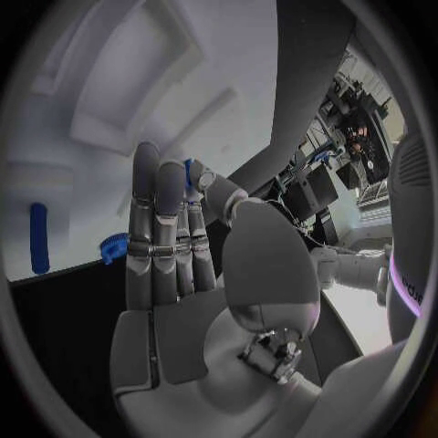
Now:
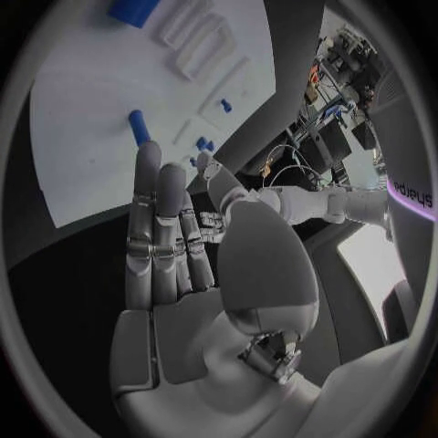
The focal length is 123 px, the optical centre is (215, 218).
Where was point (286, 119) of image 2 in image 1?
[278, 169]
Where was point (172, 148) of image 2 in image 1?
[118, 219]
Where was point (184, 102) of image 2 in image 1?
[118, 169]
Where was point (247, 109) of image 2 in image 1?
[231, 166]
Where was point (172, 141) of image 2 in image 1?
[115, 214]
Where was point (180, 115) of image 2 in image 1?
[117, 186]
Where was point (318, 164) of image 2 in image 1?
[303, 210]
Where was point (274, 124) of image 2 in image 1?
[262, 175]
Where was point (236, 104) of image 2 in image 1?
[214, 162]
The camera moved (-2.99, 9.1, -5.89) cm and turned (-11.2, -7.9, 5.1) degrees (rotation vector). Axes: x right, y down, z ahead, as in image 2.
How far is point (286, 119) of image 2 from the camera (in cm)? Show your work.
Same point in image 1: (278, 169)
Lens distortion: too large to triangulate
Depth by eye ≈ 43.9 cm
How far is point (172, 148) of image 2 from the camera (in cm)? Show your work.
Same point in image 1: (118, 219)
Lens distortion: too large to triangulate
Depth by eye ≈ 21.2 cm
